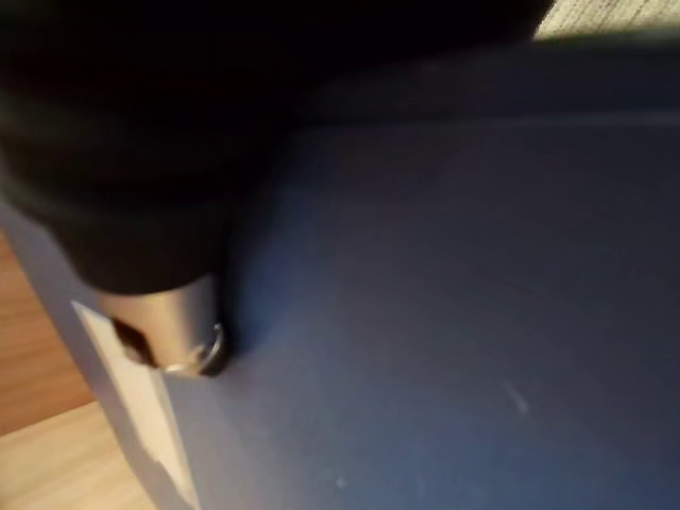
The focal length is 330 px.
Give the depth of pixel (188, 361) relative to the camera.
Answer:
12.5cm
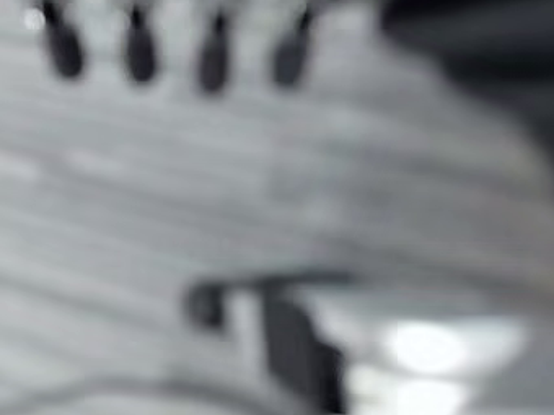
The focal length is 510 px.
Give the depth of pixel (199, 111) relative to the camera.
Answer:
58.7cm
